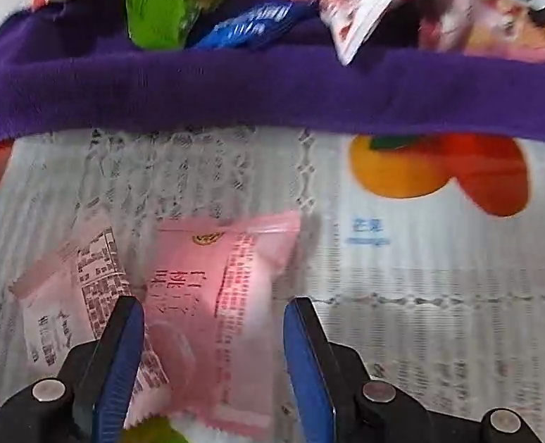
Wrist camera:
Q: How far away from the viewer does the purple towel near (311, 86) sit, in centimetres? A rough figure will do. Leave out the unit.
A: 16
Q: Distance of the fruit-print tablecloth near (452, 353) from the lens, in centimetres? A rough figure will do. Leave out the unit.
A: 14
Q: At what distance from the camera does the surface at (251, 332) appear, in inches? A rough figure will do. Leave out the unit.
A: 5
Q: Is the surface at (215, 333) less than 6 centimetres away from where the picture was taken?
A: no
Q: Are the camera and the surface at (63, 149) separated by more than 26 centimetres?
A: no
